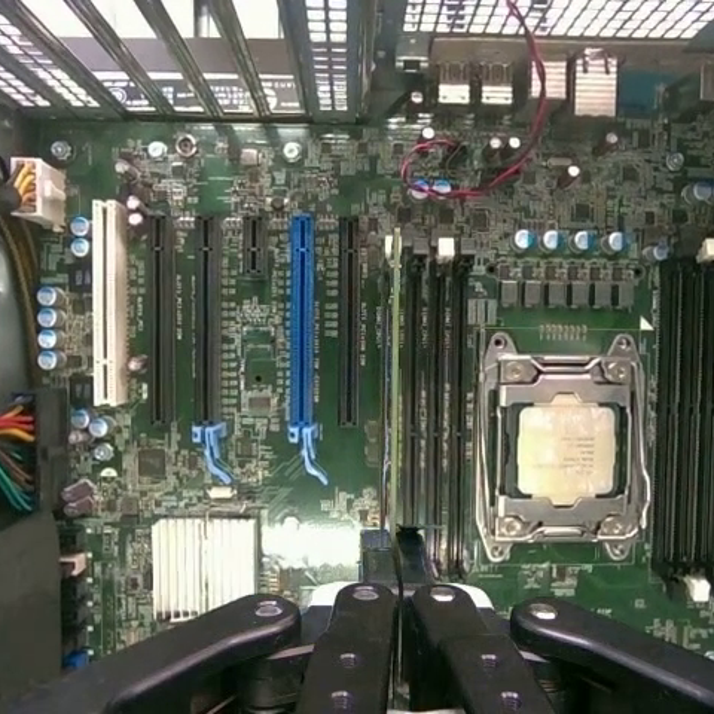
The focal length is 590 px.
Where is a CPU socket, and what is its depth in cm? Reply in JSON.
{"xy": [561, 472], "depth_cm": 25.7}
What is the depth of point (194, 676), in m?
0.084
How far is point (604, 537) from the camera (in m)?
0.259
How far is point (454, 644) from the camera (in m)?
0.088
